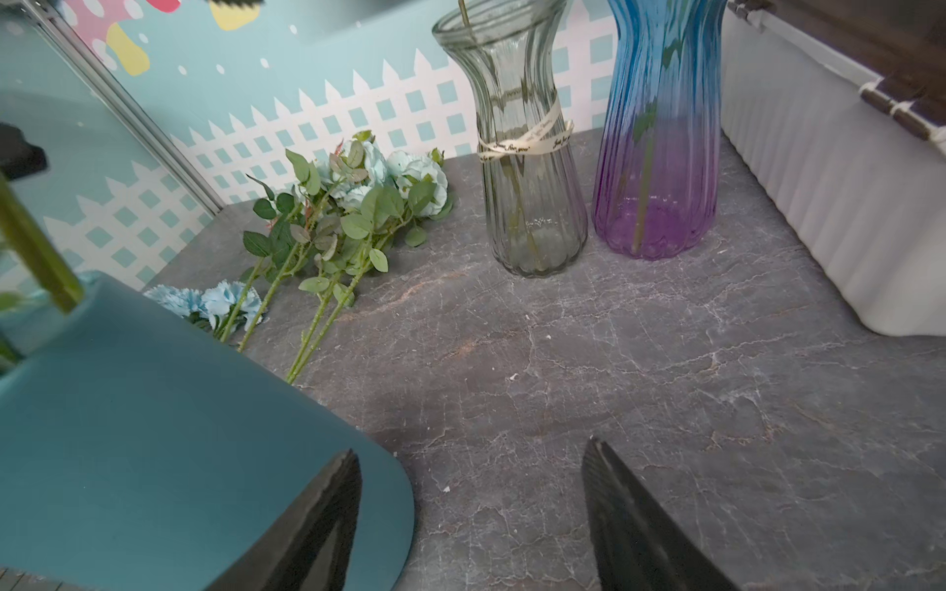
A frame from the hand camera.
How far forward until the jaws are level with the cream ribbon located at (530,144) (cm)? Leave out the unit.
21.8

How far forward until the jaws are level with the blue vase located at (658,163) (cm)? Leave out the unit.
22.1

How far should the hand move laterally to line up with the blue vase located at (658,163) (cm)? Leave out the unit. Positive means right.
+15.4

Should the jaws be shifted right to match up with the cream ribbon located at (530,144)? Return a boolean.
True

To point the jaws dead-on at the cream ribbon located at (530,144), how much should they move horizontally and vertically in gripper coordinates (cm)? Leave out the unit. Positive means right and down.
+4.9, -6.5

